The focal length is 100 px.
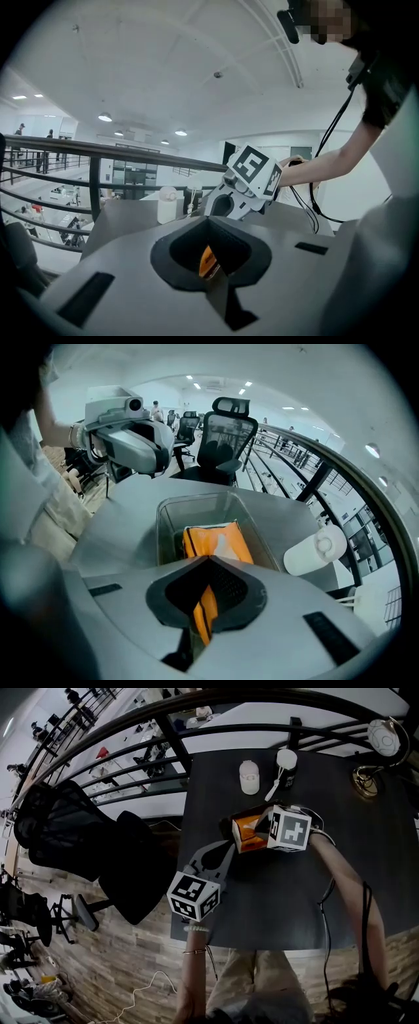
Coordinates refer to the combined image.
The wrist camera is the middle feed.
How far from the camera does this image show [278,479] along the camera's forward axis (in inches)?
29.03

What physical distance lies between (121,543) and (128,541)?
0.017 meters

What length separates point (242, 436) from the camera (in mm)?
676

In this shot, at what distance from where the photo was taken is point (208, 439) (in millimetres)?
832

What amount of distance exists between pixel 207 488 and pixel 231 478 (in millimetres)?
388

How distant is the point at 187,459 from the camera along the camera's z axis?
2.231 m

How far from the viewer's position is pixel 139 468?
0.075 meters

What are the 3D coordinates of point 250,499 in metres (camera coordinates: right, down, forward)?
(0.136, -0.033, 0.319)

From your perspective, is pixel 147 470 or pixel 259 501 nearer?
pixel 147 470

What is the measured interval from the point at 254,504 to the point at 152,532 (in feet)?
0.997

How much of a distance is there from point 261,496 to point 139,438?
0.370m

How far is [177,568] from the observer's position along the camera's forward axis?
76mm

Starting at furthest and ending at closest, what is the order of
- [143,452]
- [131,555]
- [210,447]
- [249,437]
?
[210,447] > [249,437] > [131,555] > [143,452]

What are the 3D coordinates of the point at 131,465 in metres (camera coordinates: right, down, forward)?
(-0.076, -0.042, 0.076)

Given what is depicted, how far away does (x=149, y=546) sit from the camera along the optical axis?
18.8 centimetres

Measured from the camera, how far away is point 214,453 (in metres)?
0.869

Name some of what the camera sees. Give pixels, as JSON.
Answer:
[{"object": "clear plastic holder", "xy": [166, 520]}, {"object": "orange tissue pack", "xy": [213, 540]}]

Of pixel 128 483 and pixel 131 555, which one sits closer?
pixel 131 555
